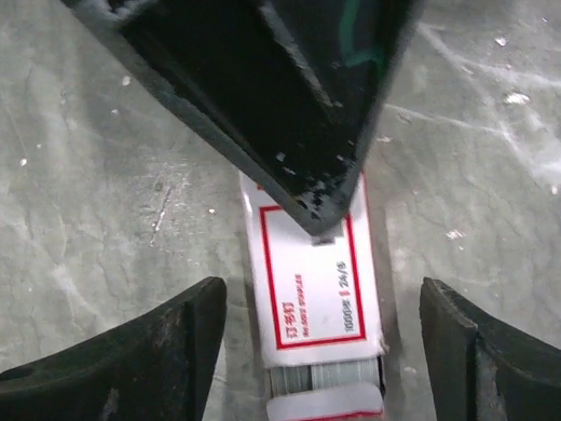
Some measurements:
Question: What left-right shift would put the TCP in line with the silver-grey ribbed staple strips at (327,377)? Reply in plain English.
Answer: Looks like 2 mm to the right.

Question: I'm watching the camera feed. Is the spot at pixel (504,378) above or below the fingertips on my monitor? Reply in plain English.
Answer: In the camera image, the spot at pixel (504,378) is below the fingertips.

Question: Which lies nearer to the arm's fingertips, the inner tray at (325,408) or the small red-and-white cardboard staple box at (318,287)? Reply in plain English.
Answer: The small red-and-white cardboard staple box.

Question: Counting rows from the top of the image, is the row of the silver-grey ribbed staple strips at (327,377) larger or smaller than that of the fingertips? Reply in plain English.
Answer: The row number is larger for the silver-grey ribbed staple strips at (327,377).

